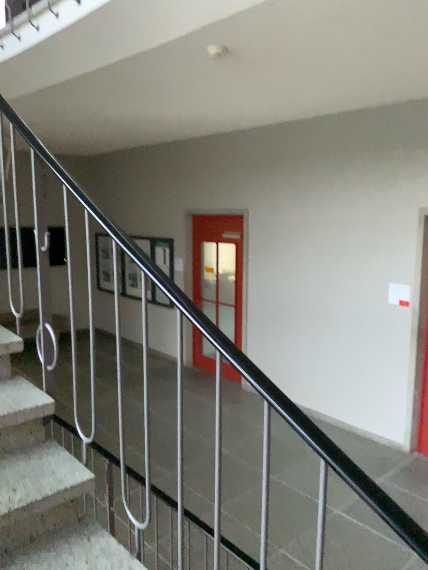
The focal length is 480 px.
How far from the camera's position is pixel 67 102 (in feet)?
14.1

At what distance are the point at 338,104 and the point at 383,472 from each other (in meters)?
3.63

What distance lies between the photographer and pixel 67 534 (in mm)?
1497

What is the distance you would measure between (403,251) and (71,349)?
12.4 feet

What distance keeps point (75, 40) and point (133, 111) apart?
5.08 ft

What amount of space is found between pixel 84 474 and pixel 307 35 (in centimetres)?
256

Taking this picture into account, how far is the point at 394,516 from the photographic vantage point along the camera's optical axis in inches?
32.7

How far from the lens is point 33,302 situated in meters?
1.97

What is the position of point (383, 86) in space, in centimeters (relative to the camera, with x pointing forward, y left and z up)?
(386, -138, 156)

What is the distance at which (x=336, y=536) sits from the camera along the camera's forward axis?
3.52 m

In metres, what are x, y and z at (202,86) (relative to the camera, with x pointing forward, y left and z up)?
(3.80, 0.08, 1.53)

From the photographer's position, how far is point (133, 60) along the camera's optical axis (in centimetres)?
317

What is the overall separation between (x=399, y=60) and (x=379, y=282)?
2.30 metres

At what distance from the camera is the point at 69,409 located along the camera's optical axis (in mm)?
1765

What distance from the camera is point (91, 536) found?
149cm

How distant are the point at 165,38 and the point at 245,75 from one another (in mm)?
884

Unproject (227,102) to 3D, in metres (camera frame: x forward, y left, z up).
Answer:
(4.39, -0.13, 1.63)

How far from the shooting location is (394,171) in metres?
4.65
